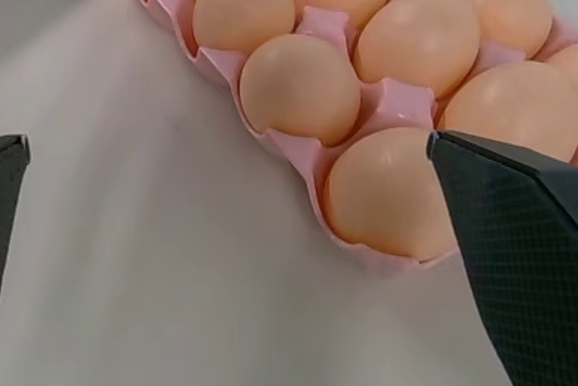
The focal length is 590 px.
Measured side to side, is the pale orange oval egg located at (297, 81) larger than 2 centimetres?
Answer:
Yes.
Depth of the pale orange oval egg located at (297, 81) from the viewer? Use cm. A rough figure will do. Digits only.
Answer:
19
